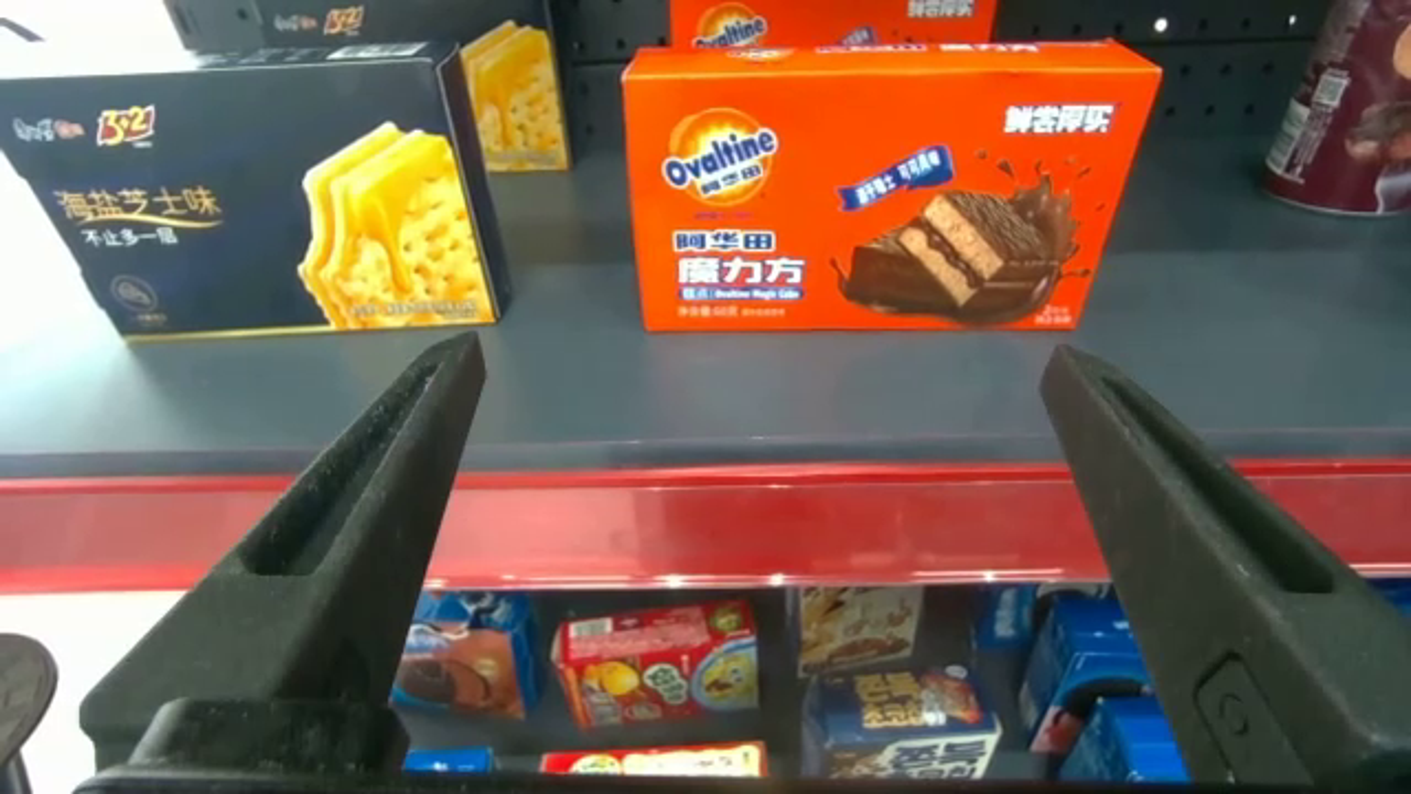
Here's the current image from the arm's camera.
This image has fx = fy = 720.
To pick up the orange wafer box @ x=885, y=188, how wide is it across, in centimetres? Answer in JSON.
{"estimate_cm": 10.2}
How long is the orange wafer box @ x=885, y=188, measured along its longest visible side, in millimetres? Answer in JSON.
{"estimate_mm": 172}
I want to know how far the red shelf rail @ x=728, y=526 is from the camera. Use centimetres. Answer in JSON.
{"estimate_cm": 23.7}
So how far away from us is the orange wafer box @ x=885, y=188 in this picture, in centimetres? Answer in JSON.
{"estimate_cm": 25.5}
